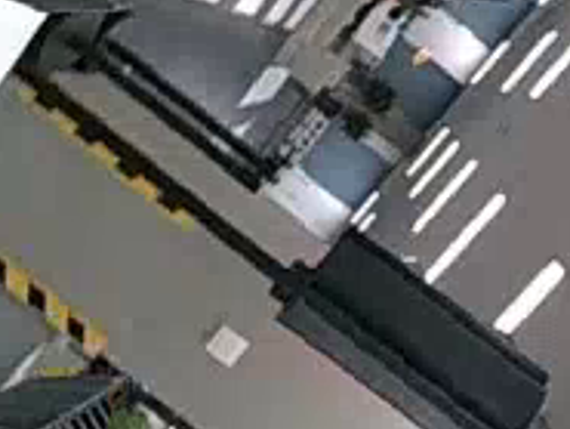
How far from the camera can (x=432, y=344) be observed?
1.69 metres

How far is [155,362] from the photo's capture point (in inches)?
98.37

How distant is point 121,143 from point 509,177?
5283 mm

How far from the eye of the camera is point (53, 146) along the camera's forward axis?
7.823 feet

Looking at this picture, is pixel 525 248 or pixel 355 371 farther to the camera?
pixel 525 248

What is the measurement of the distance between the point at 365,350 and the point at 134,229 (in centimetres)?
109.1

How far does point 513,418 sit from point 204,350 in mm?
1164

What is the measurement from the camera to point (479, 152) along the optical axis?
808.2 centimetres

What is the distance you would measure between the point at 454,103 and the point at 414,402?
987.1 cm

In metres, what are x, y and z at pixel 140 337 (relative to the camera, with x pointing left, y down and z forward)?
(0.507, 0.441, 2.487)

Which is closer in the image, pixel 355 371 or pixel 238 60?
pixel 355 371

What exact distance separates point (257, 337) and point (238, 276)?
23.4cm

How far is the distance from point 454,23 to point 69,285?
31.078ft

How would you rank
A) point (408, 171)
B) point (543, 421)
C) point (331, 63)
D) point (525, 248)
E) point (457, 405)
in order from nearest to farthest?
1. point (457, 405)
2. point (543, 421)
3. point (525, 248)
4. point (331, 63)
5. point (408, 171)

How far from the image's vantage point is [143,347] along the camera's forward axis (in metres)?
2.49

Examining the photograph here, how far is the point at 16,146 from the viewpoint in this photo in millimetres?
2399

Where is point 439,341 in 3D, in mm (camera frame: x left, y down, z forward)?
(-400, 327, 1699)

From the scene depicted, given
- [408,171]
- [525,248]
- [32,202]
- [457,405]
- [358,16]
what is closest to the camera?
[457,405]

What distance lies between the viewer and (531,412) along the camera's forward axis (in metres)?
1.69

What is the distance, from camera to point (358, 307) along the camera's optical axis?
1.68m

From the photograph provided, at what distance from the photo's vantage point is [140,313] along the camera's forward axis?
2.47 meters

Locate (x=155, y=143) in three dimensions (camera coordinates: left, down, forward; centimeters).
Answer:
(46.7, -26.3, 253.0)

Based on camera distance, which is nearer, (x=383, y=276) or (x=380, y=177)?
(x=383, y=276)
